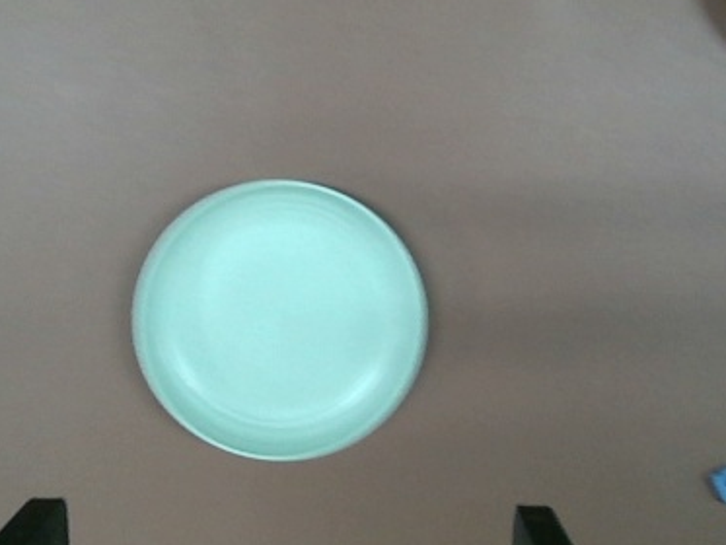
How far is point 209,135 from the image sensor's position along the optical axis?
20.61 inches

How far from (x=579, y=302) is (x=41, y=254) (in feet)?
1.29

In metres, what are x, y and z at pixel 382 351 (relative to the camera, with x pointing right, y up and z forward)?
(0.014, -0.057, 0.552)

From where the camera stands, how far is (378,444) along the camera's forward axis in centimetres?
57.4

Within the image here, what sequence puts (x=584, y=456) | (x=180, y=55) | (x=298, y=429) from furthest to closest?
(x=584, y=456) → (x=298, y=429) → (x=180, y=55)

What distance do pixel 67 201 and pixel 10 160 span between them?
0.05 meters

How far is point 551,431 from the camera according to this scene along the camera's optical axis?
1.923 feet

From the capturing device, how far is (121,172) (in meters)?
0.52

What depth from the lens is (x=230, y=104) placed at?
1.710ft

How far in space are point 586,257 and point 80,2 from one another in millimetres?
402

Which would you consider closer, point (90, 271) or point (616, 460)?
point (90, 271)

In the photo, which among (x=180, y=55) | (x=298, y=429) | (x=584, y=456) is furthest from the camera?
(x=584, y=456)

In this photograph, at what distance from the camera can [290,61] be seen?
520 millimetres

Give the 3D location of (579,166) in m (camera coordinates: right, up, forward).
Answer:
(0.157, 0.077, 0.553)

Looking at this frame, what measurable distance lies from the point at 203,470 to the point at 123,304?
0.14m

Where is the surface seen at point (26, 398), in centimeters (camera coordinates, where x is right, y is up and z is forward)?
(-24.5, -9.1, 54.2)

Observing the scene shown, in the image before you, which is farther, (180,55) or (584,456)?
(584,456)

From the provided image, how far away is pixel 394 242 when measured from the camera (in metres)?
0.52

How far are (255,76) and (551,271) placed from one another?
25.7 cm

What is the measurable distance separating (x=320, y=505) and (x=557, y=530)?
18.21 inches

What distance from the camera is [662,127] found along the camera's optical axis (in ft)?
1.82

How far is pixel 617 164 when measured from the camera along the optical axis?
1.822 feet

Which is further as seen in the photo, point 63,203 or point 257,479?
point 257,479
